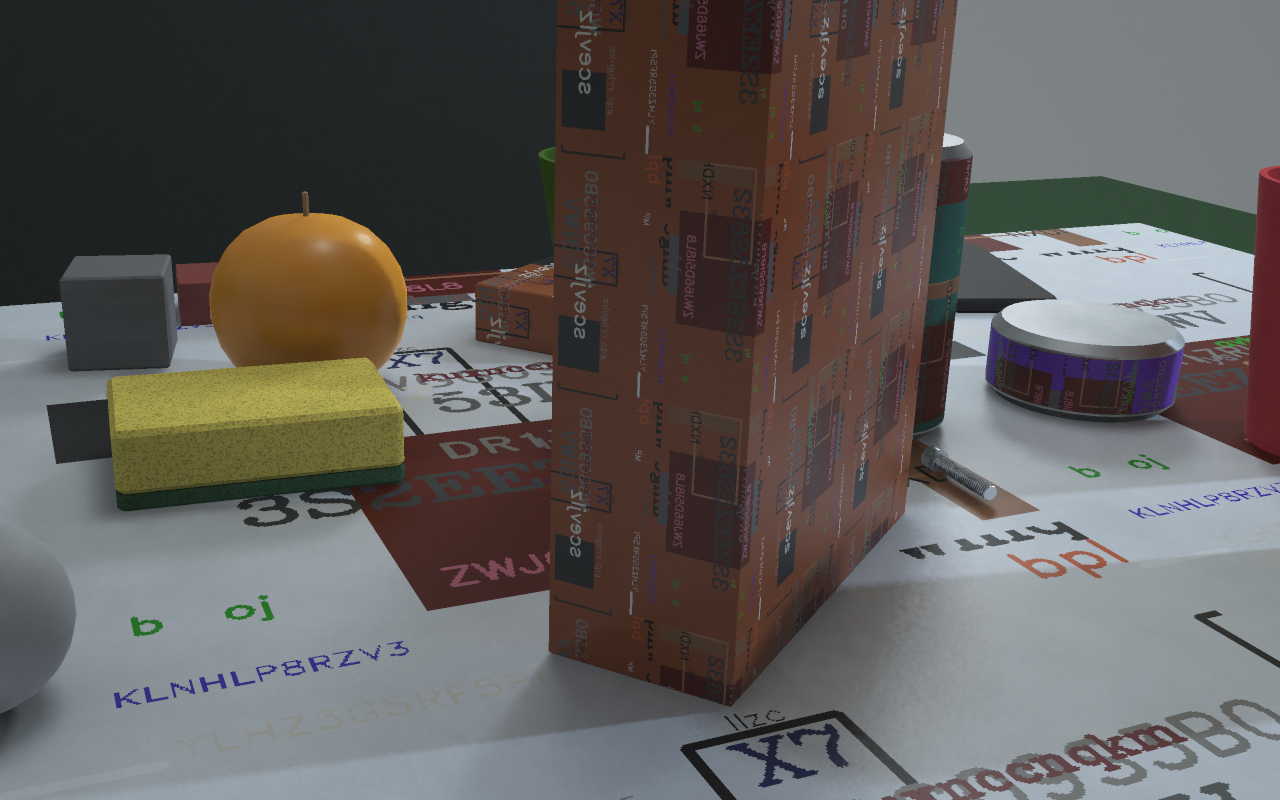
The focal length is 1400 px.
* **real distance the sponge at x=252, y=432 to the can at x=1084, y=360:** 35 centimetres
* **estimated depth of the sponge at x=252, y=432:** 50 centimetres
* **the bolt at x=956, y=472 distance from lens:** 53 centimetres
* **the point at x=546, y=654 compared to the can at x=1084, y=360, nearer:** the point at x=546, y=654
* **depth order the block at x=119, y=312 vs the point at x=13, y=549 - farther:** the block at x=119, y=312
